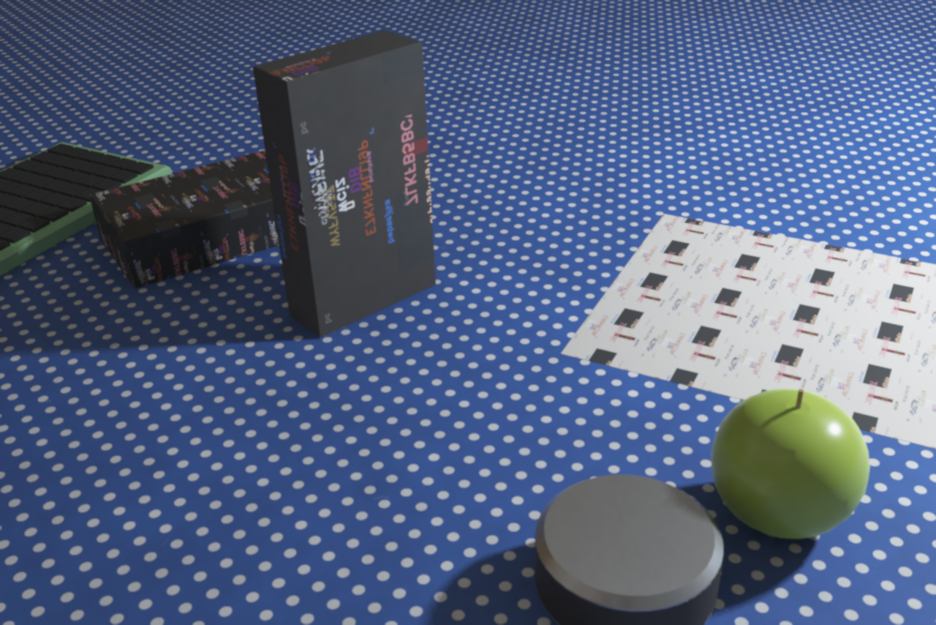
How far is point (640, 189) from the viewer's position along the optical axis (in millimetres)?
845

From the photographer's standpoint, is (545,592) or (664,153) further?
(664,153)

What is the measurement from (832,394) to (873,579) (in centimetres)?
14.5

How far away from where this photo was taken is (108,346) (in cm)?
67.4

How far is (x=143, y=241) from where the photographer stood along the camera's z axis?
2.369 feet

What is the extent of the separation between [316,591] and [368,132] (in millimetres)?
282

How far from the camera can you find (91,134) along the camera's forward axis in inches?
38.76

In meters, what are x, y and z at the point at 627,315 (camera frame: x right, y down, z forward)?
(0.106, 0.002, 0.684)

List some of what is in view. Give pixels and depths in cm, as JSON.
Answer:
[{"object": "can", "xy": [627, 555], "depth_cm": 45.6}]

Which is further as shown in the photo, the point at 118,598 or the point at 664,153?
the point at 664,153

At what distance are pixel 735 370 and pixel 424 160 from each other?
9.38 inches

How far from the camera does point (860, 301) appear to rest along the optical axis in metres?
0.690

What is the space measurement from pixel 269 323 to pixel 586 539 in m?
0.309

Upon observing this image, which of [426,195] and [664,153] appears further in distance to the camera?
[664,153]

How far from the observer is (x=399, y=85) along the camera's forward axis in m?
0.634

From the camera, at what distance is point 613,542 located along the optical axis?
46.2cm

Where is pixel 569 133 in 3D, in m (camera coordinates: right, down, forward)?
(0.093, -0.165, 0.948)

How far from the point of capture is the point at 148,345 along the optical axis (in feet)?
2.210
